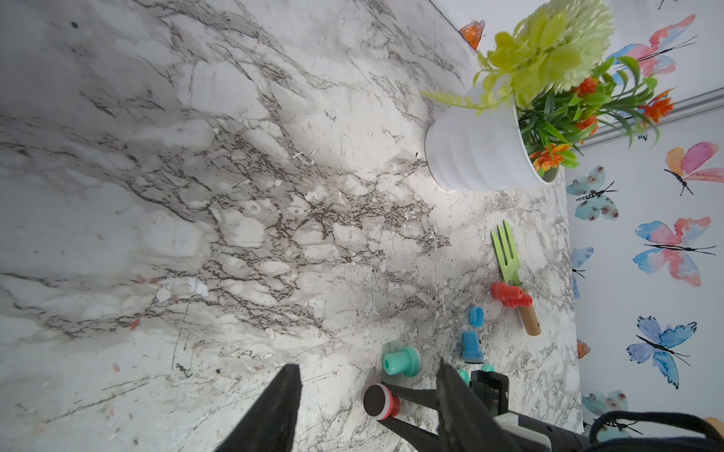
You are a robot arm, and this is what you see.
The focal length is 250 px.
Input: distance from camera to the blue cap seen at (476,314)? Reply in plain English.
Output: The range from the camera to the blue cap seen at (476,314) is 365 millimetres.
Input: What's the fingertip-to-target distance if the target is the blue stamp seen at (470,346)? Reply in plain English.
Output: Right now, the blue stamp seen at (470,346) is 286 millimetres from the gripper tips.
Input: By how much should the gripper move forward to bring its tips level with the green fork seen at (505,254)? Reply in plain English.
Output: To be level with the green fork seen at (505,254), the gripper must still advance 307 millimetres.
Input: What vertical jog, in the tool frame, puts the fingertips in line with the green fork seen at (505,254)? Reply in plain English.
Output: The gripper's vertical error to the green fork seen at (505,254), expressed in its own frame, is 141 millimetres down.
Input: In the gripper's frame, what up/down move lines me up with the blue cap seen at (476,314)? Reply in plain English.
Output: For the arm to point straight at the blue cap seen at (476,314), its up/down shift in the tool frame is 178 millimetres down.
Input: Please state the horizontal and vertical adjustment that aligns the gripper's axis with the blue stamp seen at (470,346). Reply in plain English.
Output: The in-plane displacement from the gripper axis to the blue stamp seen at (470,346) amounts to 136 millimetres right and 187 millimetres down.
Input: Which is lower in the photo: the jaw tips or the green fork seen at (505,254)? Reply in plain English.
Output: In the photo, the jaw tips appear lower than the green fork seen at (505,254).
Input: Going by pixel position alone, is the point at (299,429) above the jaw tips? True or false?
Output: False.
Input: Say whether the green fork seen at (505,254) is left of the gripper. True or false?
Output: false
